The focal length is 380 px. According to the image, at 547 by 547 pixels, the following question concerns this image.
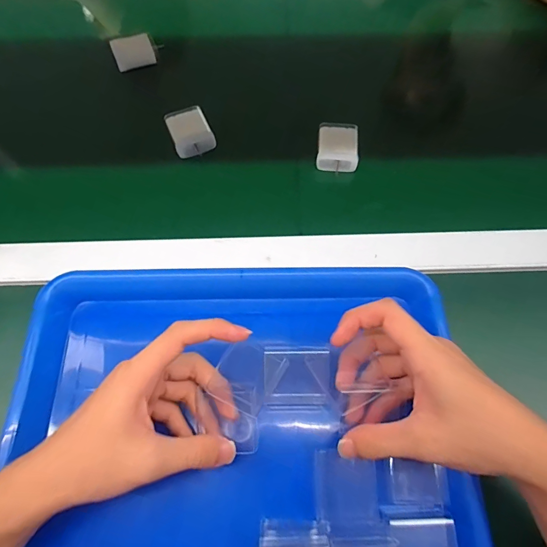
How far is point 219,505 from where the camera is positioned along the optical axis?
28.0 centimetres

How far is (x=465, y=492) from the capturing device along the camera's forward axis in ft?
0.857

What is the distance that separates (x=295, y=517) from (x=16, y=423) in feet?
0.694

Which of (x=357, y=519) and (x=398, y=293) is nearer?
(x=357, y=519)

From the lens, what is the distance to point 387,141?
1.065 meters

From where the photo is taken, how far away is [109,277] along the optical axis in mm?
316

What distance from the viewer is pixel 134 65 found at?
1.490 feet

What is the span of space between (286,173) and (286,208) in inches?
1.75

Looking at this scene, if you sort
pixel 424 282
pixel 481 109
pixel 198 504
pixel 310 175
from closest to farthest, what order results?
1. pixel 198 504
2. pixel 424 282
3. pixel 310 175
4. pixel 481 109

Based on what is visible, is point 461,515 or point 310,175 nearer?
point 461,515

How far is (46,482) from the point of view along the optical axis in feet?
0.701

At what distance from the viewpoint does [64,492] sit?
0.212m

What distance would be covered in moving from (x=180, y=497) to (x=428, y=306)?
9.65 inches

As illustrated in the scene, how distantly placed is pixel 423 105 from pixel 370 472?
39.82 inches

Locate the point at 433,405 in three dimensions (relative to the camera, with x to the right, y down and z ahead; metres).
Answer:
(0.096, 0.079, 0.227)

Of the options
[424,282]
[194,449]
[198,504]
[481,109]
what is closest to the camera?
[194,449]

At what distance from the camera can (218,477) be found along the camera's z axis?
11.44 inches

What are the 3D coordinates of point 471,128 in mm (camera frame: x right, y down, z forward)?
(547, -401, 1047)

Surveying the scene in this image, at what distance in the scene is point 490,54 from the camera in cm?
93.4

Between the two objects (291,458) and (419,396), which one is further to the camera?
(291,458)

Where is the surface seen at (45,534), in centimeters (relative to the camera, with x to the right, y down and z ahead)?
(-16.1, 18.4, 26.7)

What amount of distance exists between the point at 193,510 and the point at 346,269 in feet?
0.725

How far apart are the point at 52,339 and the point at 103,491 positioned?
143 mm
